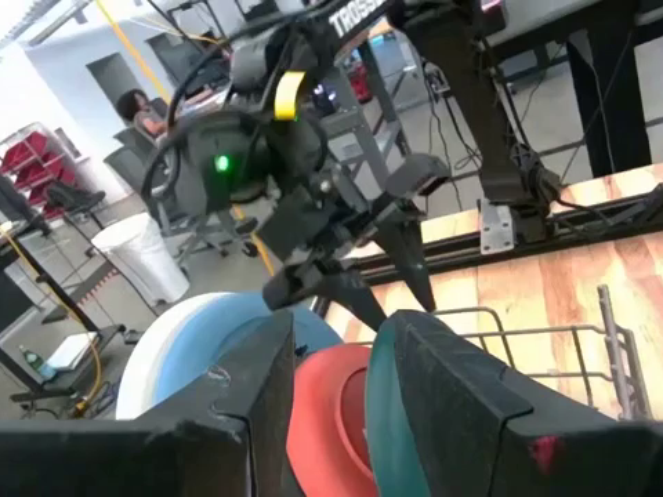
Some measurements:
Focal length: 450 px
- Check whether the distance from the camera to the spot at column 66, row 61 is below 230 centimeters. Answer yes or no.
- No
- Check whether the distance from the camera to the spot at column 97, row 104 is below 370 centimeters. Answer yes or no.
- No
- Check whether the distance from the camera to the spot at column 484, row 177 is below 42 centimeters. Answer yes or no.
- No
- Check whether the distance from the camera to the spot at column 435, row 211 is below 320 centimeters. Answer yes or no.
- Yes
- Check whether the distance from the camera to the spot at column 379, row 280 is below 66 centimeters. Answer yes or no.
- No
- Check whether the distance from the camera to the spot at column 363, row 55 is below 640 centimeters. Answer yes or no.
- Yes
